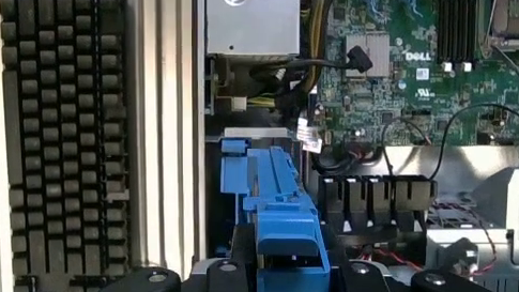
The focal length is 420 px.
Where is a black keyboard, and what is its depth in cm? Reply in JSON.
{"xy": [62, 52], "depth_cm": 41.1}
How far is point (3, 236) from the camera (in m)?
0.454
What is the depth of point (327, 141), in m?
0.439
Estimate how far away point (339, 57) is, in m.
0.433
